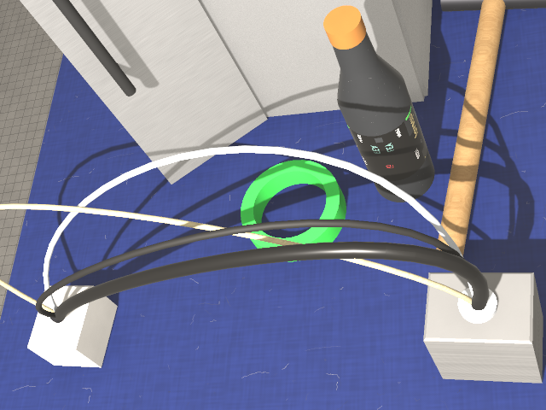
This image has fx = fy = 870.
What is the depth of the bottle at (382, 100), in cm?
72.9
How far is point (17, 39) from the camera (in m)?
2.379
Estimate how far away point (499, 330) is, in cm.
65.6
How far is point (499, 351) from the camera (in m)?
0.667
